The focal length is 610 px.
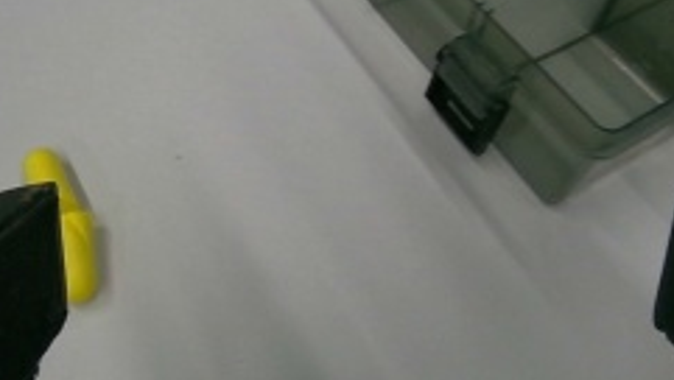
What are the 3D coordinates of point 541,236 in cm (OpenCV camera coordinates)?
(5.9, 1.3, 18.2)

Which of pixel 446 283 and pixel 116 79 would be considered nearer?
pixel 446 283

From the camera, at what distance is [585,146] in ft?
0.515

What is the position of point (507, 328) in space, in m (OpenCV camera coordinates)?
(0.045, 0.037, 0.168)

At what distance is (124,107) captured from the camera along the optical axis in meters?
0.196

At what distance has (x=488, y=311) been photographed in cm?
17.0

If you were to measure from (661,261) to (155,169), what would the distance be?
0.151m

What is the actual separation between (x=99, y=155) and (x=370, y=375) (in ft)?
0.346

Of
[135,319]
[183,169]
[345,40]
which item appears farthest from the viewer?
[345,40]

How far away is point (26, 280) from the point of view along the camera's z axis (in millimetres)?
74

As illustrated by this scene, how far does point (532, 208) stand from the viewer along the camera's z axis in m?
0.187

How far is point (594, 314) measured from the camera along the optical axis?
172mm

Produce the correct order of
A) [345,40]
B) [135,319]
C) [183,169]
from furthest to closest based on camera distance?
1. [345,40]
2. [183,169]
3. [135,319]

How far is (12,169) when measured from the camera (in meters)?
0.183

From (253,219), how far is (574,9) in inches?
4.83

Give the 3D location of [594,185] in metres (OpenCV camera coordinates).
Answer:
(0.078, -0.002, 0.192)

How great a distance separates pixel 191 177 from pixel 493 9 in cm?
10.1

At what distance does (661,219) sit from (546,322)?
2.04 inches

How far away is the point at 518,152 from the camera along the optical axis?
0.607ft

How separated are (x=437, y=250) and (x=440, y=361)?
3.2cm

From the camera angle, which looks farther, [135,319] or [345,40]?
[345,40]

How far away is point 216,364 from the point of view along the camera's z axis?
6.26 inches

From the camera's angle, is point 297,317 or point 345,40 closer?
point 297,317
